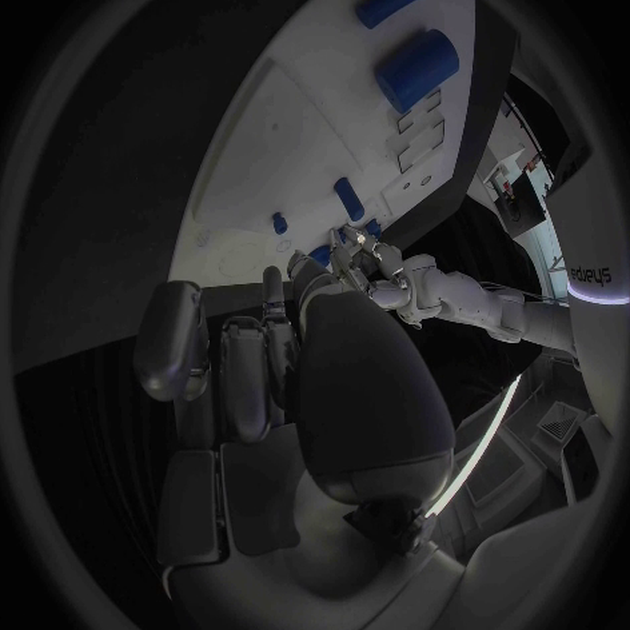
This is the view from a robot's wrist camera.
Query: Is the gap between the camera and the spot at pixel (202, 170) smaller than 7.4 cm?
Result: no
Query: which is nearer, the spot at pixel (246, 282) or the spot at pixel (214, 146)
Result: the spot at pixel (214, 146)
Query: depth of the spot at pixel (170, 232)
No need to be exact.
Result: around 13 cm
Query: The spot at pixel (429, 203) is less than 20 cm from camera, true?
Result: no
Query: What's the spatial distance between the spot at pixel (170, 232) and the spot at pixel (214, 146)? No need to be exact.
Result: around 8 cm
Query: What margin of depth does the spot at pixel (274, 250) have over the spot at pixel (369, 122)? No need to be exact.
Result: around 12 cm
Query: Could you work out the distance between the spot at pixel (202, 170) and the spot at pixel (274, 250)? No need to be exact.
Result: around 15 cm
